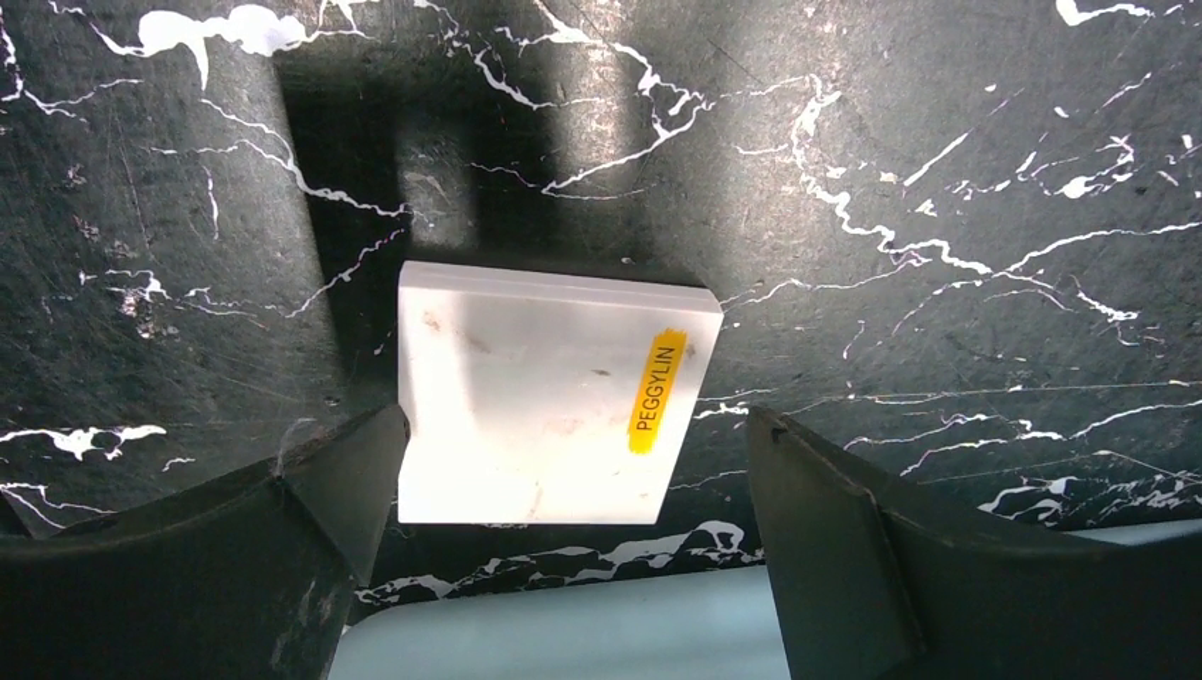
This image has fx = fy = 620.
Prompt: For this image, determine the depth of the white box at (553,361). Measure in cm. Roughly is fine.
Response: 15

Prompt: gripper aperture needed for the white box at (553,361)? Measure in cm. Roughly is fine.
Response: 7

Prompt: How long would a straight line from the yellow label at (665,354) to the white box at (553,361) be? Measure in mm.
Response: 28

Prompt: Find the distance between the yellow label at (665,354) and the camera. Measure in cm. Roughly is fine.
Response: 15

